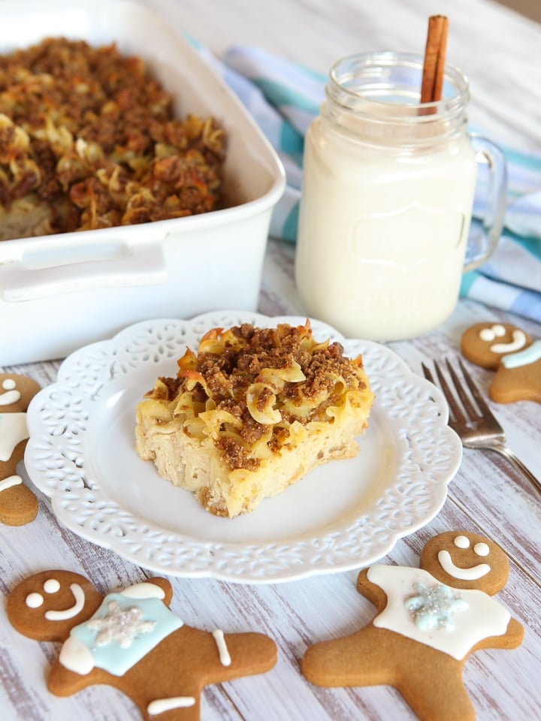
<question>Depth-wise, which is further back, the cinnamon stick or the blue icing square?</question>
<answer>the cinnamon stick</answer>
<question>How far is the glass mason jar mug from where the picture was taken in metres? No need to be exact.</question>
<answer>0.68 metres</answer>
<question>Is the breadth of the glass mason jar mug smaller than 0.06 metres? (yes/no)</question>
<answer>no</answer>
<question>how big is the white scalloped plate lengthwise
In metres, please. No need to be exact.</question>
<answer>0.19 metres</answer>
